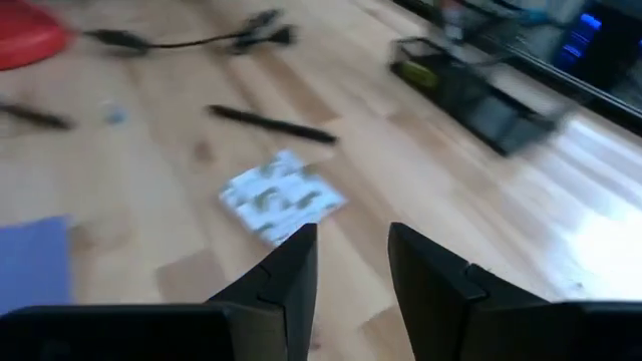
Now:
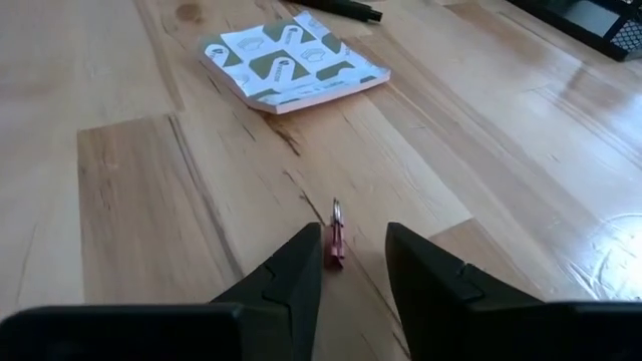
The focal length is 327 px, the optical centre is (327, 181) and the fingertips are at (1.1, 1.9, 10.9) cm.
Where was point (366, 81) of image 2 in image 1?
[331, 207]
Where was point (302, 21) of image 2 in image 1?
[284, 156]
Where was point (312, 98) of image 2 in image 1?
[295, 228]
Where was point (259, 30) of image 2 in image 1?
[255, 171]
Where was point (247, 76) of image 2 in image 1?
[252, 213]
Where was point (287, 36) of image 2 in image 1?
[274, 173]
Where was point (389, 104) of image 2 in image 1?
[346, 222]
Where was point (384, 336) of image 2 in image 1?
out of view
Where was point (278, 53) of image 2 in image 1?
[270, 189]
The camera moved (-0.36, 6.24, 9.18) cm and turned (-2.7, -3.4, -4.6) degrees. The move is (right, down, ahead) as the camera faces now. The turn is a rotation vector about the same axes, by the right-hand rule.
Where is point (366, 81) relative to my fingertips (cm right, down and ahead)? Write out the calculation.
Match in image 1: (331, 207)
Lens distortion: small
Corrected for the turn = (331, 207) rotated by (2.7, 3.4, 4.6) degrees = (349, 193)
Parallax in y = 193 − 81 = 112 px
Pixels from centre = 193 − 181 = 12 px
Depth = (focal length × move down − pixels from centre × move ahead) / parallax = (327 × 6.24 − 12 × 9.18) / 112 = (2040.48 − 110.16) / 112 = 1930.32 / 112 = 17.2 cm
Right of the camera = (x − centre x) × depth / focal length = (366 − 327) × 17.2 / 327 = 2.1 cm
Down from the camera = (y − centre y) × depth / focal length = (81 − 181) × 17.2 / 327 = -5.3 cm
From the fingertips = (right, down, depth) − fingertips = (2.1, -5.3, 17.2) − (1.1, 1.9, 10.9) = (1.0, -7.2, 6.3) cm
Between the fingers? no
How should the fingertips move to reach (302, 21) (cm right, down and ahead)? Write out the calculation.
Match in image 1: (284, 156)
Lens distortion: small
Corrected for the turn = (284, 156) rotated by (2.7, 3.4, 4.6) degrees = (306, 138)
Parallax in y = 138 − 21 = 117 px
Pixels from centre = 138 − 181 = -43 px
Depth = (focal length × move down − pixels from centre × move ahead) / parallax = (327 × 6.24 − (-43) × 9.18) / 117 = (2040.48 − (-394.74)) / 117 = 2435.22 / 117 = 20.8 cm
Right of the camera = (x − centre x) × depth / focal length = (302 − 327) × 20.8 / 327 = -1.6 cm
Down from the camera = (y − centre y) × depth / focal length = (21 − 181) × 20.8 / 327 = -10.2 cm
From the fingertips = (right, down, depth) − fingertips = (-1.6, -10.2, 20.8) − (1.1, 1.9, 10.9) = (-2.7, -12.1, 9.9) cm
Between the fingers? no
